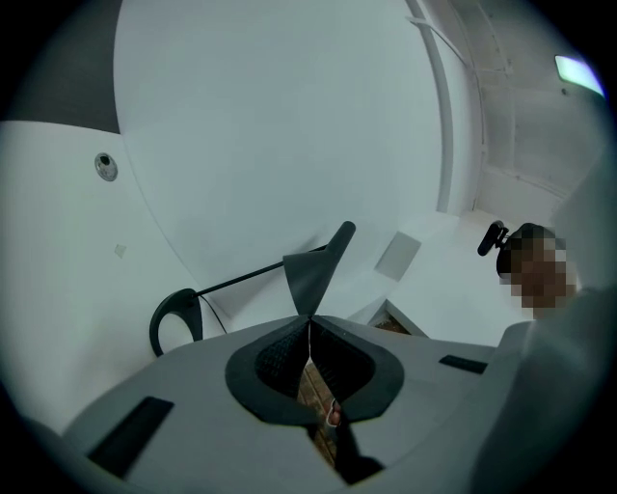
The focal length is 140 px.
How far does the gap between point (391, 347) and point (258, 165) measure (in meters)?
0.395

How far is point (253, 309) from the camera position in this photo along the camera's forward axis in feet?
1.622

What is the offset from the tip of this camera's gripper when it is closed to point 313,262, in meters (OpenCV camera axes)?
(0.002, -0.021, 0.149)

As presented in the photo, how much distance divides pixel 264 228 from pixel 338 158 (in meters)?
0.299

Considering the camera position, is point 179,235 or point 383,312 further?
point 383,312

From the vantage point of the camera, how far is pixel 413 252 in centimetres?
55.1

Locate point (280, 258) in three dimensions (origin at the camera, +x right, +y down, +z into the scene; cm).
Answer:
(-8.9, 4.2, 45.5)

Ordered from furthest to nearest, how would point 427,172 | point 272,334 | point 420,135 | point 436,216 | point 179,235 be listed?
point 436,216 > point 427,172 > point 420,135 > point 179,235 > point 272,334

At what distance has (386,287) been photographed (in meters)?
0.581

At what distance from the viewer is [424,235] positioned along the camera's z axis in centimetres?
56.2

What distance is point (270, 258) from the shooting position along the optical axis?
17.41 inches

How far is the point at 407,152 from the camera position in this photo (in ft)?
1.569

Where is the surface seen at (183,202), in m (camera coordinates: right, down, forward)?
(-0.303, -0.105, 0.282)

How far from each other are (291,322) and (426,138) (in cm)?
89.9

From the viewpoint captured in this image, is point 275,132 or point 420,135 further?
point 420,135

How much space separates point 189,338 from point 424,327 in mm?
743

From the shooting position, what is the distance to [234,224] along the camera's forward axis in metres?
0.360

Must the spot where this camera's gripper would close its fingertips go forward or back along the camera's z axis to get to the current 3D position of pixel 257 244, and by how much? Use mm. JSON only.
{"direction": "forward", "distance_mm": 300}

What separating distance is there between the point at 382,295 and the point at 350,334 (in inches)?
23.06

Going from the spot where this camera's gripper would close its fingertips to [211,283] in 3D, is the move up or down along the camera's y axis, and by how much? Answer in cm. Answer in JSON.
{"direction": "down", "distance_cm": 6.6}

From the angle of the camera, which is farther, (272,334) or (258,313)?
(258,313)

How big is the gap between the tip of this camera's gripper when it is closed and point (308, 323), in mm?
15

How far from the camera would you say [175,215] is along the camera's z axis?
0.939ft

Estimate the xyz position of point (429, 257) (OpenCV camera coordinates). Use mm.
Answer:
(618, 62, 613)

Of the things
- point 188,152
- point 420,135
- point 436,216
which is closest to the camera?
point 188,152

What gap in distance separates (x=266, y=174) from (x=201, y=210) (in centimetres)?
18.7

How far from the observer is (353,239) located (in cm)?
54.9
